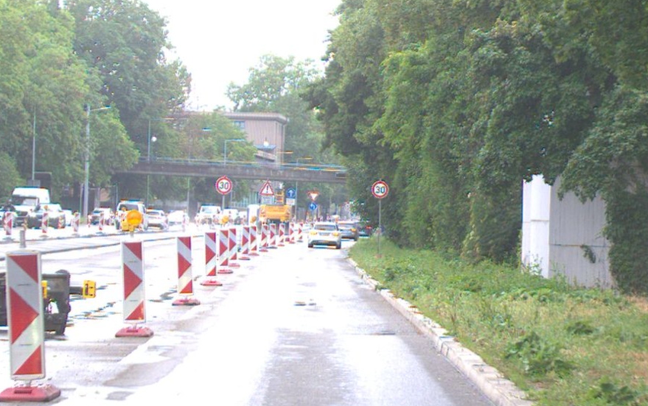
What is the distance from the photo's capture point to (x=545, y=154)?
46.7m

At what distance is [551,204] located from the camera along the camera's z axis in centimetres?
5769

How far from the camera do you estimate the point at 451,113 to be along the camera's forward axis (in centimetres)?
7387

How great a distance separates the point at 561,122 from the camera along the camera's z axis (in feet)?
153

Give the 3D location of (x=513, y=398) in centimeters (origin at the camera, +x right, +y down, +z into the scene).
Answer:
(160, 163, 2123)

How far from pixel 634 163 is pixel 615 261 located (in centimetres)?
610

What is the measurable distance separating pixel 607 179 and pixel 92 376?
22.4 metres

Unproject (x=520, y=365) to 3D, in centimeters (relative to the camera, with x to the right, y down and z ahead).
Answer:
(189, 156, 2431)

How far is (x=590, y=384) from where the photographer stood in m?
21.4

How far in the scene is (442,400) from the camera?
21.4 m

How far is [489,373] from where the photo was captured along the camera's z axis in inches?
971

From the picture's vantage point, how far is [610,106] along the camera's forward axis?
46050mm

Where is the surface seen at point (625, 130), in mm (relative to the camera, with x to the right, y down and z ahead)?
(5403, -1288, 45156)

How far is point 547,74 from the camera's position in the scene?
152ft
